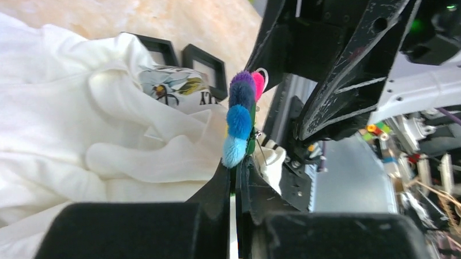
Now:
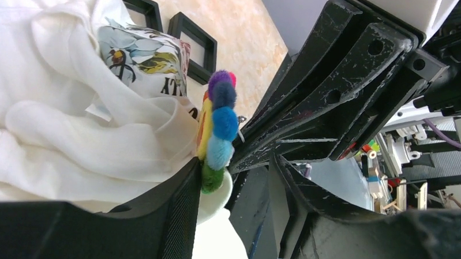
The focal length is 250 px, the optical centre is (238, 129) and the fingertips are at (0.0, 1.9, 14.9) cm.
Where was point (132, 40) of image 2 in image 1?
[167, 75]
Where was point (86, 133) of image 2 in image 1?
[142, 157]
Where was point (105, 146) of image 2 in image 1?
[158, 162]
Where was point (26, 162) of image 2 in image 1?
[107, 192]
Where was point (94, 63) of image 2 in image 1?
[145, 99]
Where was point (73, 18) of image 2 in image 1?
[117, 72]
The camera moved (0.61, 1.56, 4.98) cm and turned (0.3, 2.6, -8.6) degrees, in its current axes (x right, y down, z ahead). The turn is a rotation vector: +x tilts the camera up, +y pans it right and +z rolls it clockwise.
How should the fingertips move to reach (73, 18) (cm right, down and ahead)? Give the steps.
Same point in image 1: (117, 72)
Lens distortion: small
Corrected for the turn = (117, 72) rotated by (-0.3, -2.6, 8.6) degrees = (113, 53)
Disparity in x = 113 - 73 = 40 px
Pixels from centre = 113 - 238 = -125 px
Depth = (focal length × move right - pixels from centre × move ahead) / disparity = (250 × 0.61 - (-125) × 4.98) / 40 = (152.5 - (-622.5)) / 40 = 775 / 40 = 19.4 cm
Right of the camera ≈ -13.0 cm
Down from the camera ≈ -8.7 cm
Offset = (right, down, depth) - fingertips = (-13.0, -8.7, 19.4) - (0.0, 1.9, 14.9) = (-13.0, -10.6, 4.5) cm
Between the fingers? no
